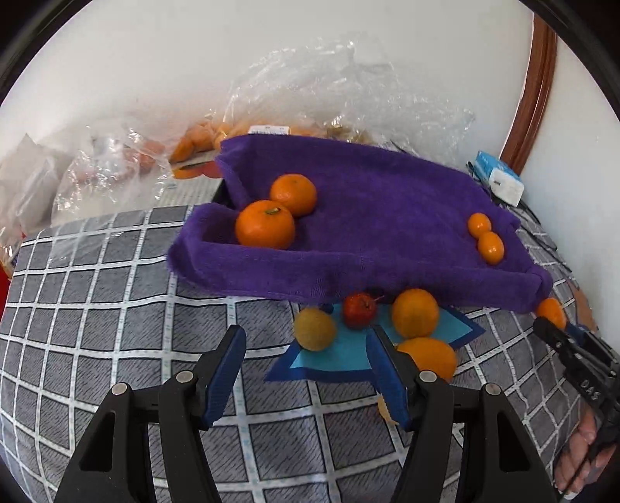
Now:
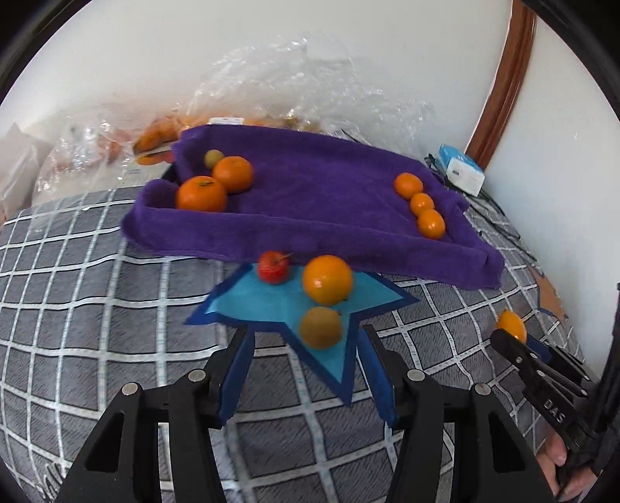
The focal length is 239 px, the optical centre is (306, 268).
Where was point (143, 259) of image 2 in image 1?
[199, 299]
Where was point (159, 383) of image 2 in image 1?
[243, 448]
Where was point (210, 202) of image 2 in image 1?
[281, 235]
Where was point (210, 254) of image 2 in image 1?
[285, 295]
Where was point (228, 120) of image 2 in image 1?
[271, 128]
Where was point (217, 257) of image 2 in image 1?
[293, 298]
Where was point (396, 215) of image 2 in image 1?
[458, 238]
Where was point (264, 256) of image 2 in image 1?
[350, 299]
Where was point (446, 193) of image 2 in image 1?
[498, 210]
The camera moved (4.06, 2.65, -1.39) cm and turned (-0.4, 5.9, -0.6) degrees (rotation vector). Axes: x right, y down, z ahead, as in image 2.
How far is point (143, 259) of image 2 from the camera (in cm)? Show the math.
In image 1: (199, 299)
Lens distortion: too large to triangulate
Depth by eye ≈ 15.5 cm
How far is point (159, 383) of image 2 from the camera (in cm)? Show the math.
In image 1: (243, 448)
Lens distortion: too large to triangulate
Depth by eye ≈ 10.4 cm
